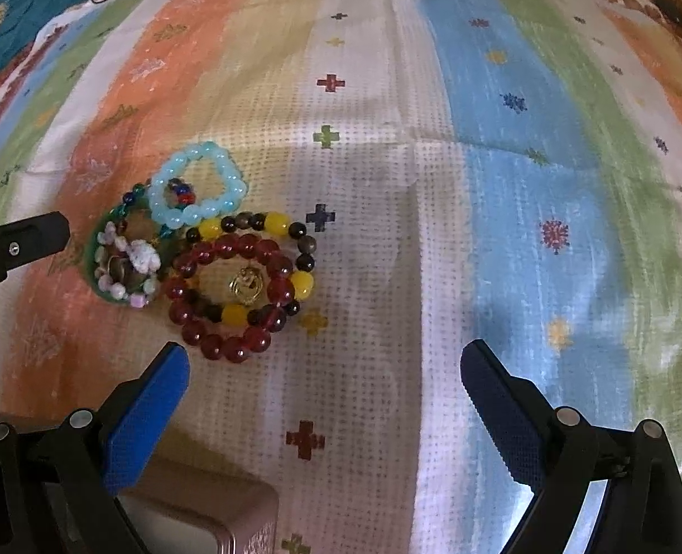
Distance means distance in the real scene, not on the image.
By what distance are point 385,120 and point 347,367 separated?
0.153 metres

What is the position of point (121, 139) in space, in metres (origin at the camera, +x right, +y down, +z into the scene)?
(-0.179, -0.110, 0.222)

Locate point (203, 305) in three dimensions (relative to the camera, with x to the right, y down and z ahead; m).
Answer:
(-0.073, 0.016, 0.173)

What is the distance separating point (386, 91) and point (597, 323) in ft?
0.676

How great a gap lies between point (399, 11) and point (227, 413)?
14.21 inches

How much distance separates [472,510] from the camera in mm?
128

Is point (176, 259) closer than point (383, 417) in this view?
No

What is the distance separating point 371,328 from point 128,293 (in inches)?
5.42

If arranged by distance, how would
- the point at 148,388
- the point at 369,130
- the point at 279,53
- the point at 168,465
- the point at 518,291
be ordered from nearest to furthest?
the point at 148,388
the point at 168,465
the point at 518,291
the point at 369,130
the point at 279,53

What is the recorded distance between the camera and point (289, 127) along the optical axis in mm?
205

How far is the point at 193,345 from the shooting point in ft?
0.540

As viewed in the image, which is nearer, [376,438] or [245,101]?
[376,438]

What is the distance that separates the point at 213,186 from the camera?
0.200 m

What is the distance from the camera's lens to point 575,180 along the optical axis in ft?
0.617

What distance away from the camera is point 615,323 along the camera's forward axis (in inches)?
6.19

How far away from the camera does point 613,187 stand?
186 millimetres

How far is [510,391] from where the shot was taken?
8.2cm

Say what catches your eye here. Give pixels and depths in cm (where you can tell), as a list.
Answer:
- dark red bead bracelet (231, 291)
- yellow-and-brown bead bracelet (275, 223)
- pink-rimmed box (242, 530): 8.9 cm
- light blue bead bracelet (198, 190)
- green bangle (94, 246)
